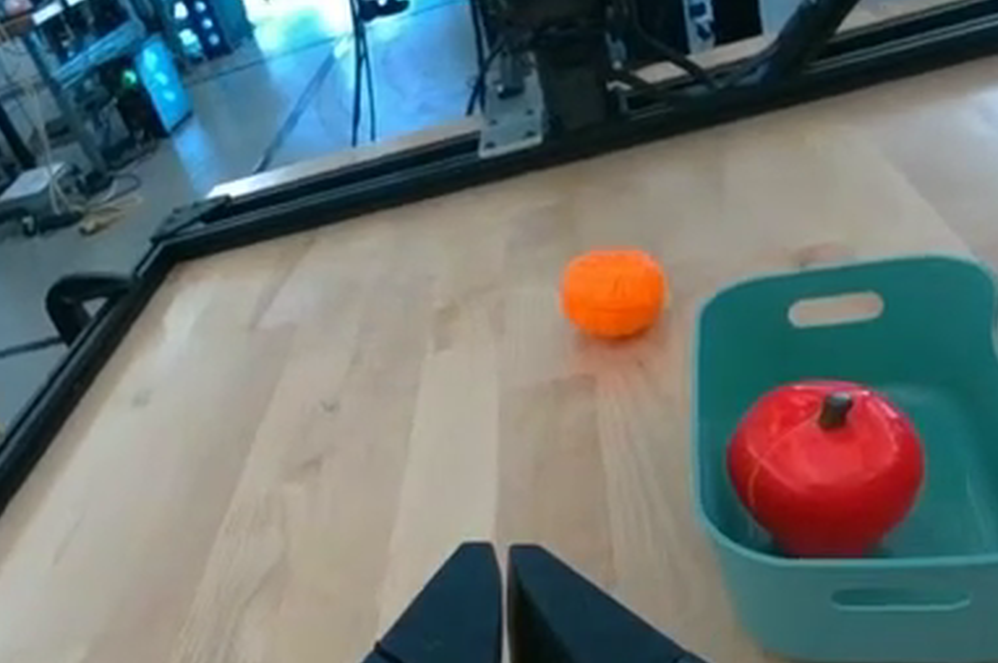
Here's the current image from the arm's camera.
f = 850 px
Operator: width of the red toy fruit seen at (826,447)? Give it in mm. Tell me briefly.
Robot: Maybe 55 millimeters.
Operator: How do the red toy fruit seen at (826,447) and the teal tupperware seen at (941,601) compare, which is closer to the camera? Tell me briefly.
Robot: The closer one is the teal tupperware.
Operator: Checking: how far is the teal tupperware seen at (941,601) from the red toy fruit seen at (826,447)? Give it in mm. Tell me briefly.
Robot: That's roughly 55 millimeters.
